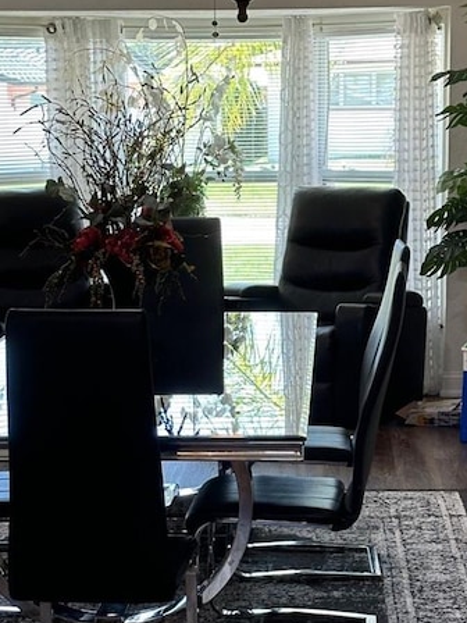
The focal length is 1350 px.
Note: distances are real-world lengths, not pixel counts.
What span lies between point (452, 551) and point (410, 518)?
42 cm

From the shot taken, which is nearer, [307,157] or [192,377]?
[192,377]

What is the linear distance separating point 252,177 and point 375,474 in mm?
2578

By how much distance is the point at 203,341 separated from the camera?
451 centimetres

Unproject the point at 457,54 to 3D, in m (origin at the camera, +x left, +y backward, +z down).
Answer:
(-1.16, -7.09, -1.32)

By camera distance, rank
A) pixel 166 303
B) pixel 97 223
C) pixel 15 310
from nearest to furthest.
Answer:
pixel 15 310 < pixel 97 223 < pixel 166 303

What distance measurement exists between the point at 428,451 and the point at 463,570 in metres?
1.69

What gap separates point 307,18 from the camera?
7.47 meters

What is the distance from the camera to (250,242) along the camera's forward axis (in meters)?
7.77

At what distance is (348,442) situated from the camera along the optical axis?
4.07 meters

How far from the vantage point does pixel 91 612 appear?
144 inches

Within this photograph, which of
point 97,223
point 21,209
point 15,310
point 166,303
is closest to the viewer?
point 15,310

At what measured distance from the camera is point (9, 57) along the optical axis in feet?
25.0

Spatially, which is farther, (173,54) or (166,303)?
(173,54)

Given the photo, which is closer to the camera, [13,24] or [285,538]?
[285,538]

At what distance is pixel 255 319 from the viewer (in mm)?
5097

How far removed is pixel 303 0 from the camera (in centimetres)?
721

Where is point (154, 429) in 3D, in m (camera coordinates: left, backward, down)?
(0.17, -2.91, 0.25)

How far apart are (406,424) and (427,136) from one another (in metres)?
1.66

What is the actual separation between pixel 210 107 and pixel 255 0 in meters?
0.68

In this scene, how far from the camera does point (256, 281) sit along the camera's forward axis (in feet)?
25.6

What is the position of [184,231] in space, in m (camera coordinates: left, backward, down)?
(0.19, -5.12, -0.30)

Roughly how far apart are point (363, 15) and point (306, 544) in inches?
144
